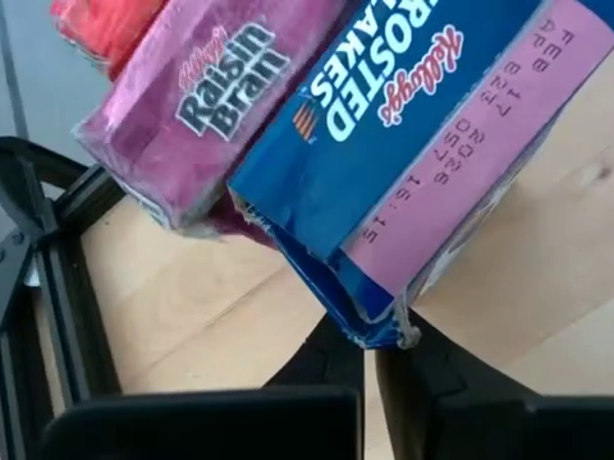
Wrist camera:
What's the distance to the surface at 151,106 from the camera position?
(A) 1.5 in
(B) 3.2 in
B
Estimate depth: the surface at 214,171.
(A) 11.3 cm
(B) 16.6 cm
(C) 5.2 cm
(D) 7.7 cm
D
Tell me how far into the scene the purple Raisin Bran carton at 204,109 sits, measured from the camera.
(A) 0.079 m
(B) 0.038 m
A
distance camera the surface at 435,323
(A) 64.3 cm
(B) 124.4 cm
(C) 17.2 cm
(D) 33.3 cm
C
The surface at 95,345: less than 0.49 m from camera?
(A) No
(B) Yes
B
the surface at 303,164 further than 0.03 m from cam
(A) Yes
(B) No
A
